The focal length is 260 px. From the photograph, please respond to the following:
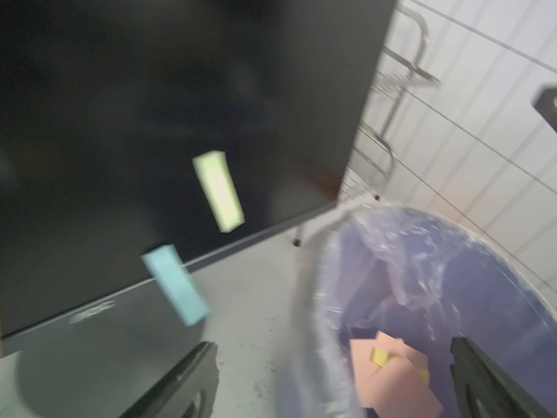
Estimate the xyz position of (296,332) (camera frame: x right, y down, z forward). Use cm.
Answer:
(1.4, 7.9, 18.1)

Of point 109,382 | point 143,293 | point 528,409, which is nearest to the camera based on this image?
point 528,409

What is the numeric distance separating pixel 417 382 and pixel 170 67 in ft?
1.308

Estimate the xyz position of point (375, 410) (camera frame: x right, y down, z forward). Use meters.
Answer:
(0.116, 0.225, 0.301)

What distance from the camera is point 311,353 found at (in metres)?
0.163

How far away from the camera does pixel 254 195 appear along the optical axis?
0.927 ft

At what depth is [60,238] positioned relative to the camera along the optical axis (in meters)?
0.196

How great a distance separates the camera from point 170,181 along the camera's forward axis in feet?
0.722

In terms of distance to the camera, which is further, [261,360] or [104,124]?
[261,360]

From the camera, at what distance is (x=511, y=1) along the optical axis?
40.6 cm

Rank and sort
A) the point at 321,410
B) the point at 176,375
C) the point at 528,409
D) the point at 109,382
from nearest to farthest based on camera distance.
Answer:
the point at 528,409, the point at 176,375, the point at 321,410, the point at 109,382

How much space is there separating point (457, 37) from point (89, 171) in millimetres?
664

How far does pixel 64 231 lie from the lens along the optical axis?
0.641 feet

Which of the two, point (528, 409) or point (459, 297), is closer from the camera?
point (528, 409)

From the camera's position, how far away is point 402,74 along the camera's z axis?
58.0cm

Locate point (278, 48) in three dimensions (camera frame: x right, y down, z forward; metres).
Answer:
(0.001, -0.120, 0.205)

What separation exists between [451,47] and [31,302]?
2.395ft

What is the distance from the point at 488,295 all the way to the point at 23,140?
1.269 feet

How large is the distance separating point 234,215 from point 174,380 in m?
0.206

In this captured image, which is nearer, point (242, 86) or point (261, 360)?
point (242, 86)

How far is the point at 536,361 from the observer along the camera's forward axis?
21.5cm

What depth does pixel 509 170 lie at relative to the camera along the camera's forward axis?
0.491m

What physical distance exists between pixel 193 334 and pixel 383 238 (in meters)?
0.311
